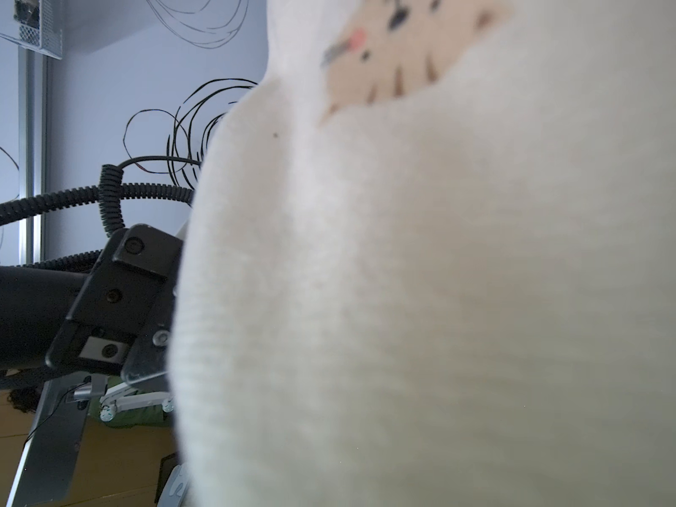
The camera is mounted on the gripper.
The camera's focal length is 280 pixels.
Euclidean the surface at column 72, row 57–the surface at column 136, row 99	9.9 cm
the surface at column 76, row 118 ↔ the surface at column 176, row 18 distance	25.5 cm
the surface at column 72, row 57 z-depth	53.3 cm
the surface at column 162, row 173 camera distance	62.9 cm
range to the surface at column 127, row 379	13.4 cm
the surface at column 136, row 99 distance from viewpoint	58.2 cm
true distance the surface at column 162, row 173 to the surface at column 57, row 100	18.1 cm
